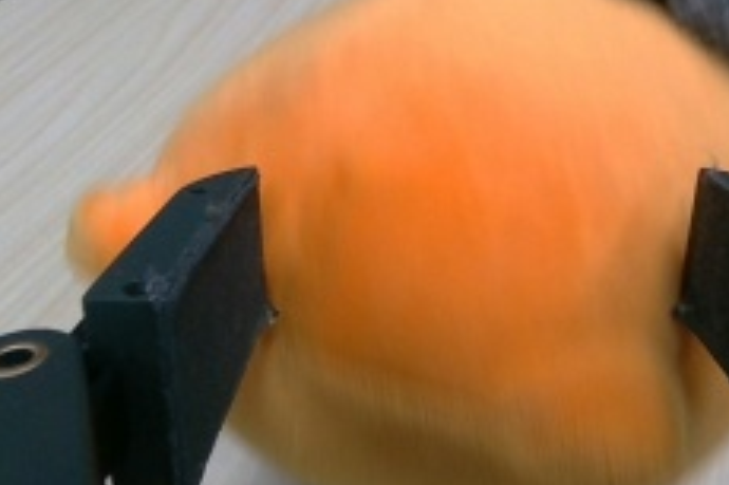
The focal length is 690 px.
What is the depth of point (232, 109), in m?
0.12
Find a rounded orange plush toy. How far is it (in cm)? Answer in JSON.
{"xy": [483, 122], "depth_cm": 11.2}
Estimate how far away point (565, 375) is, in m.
0.11
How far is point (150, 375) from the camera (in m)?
0.07
